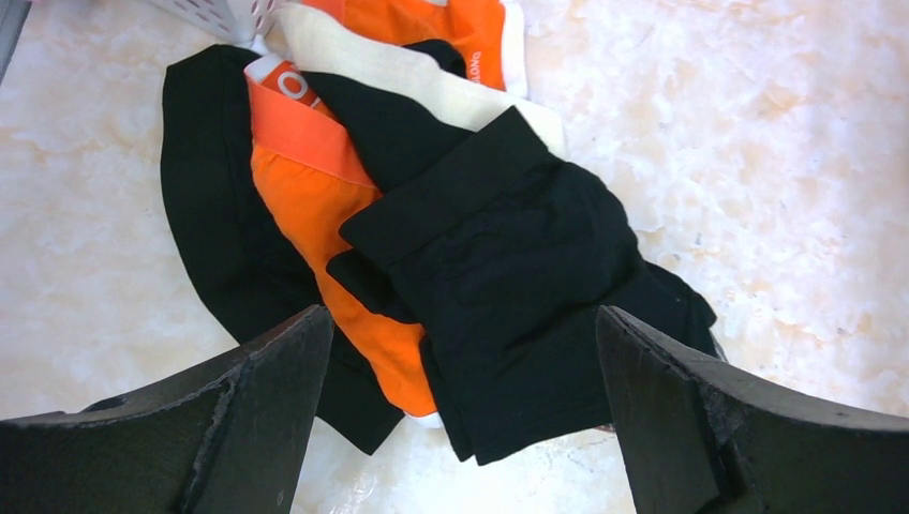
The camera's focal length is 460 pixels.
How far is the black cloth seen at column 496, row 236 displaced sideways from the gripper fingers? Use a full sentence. The left/right displacement of the black cloth seen at column 496, row 236 relative to the tool tip is 0.7 inches to the right.
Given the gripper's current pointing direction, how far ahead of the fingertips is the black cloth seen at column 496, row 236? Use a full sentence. The axial distance from the jaws to the black cloth seen at column 496, row 236 is 3.7 inches.
